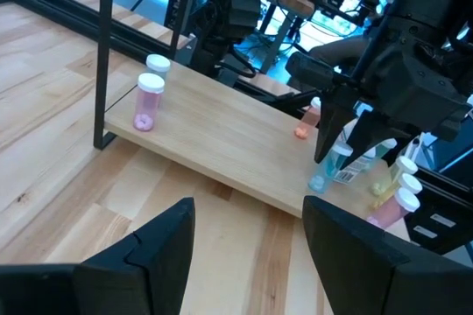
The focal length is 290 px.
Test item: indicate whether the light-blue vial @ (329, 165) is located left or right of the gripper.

right

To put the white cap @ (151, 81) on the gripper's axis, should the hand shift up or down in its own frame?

up

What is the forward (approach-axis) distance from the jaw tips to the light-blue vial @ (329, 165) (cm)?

21.1 cm

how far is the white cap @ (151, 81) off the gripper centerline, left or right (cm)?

8.4 cm to the left

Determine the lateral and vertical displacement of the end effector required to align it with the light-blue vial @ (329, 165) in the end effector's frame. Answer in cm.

11.3 cm to the right / 6.3 cm down

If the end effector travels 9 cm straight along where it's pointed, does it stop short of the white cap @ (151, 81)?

yes

